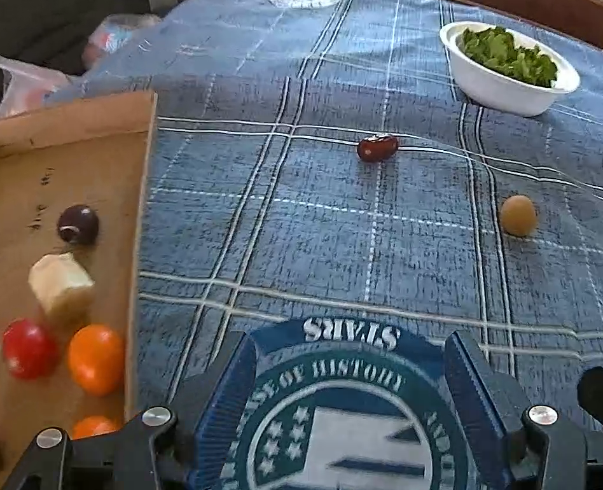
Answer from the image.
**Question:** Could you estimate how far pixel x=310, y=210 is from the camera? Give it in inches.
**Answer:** 9.9 inches

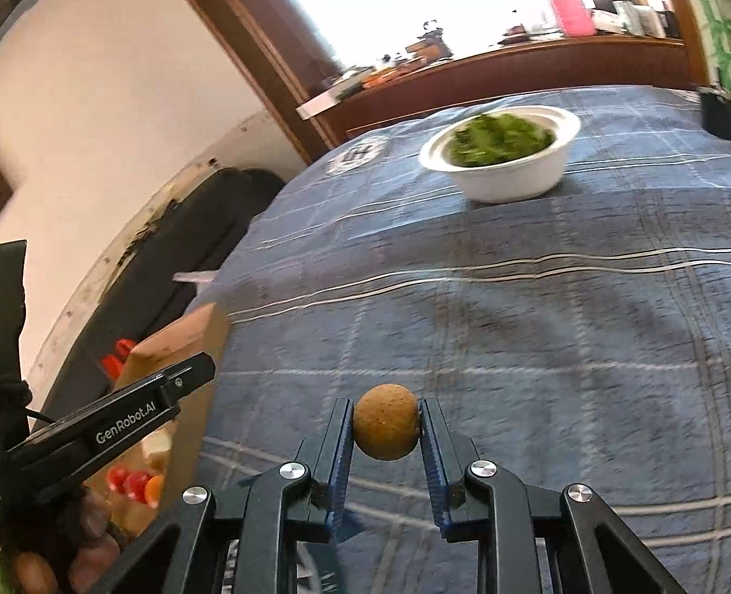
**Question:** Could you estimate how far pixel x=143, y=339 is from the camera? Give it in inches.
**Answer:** 38.8 inches

